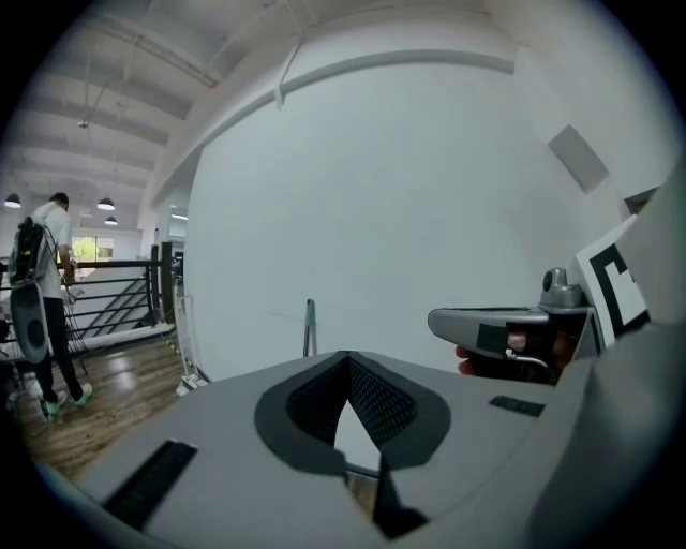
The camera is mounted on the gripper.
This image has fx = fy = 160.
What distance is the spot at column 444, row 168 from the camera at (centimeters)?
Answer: Roughly 39.5 cm.
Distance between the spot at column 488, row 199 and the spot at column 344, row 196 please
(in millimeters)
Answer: I get 445 mm.
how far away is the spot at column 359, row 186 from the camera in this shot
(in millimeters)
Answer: 487 mm from the camera.
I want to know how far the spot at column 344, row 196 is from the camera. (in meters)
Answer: 0.506 m, roughly.
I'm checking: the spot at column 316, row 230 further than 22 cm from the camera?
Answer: yes
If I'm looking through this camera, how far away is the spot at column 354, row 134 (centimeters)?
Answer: Roughly 48.7 cm.
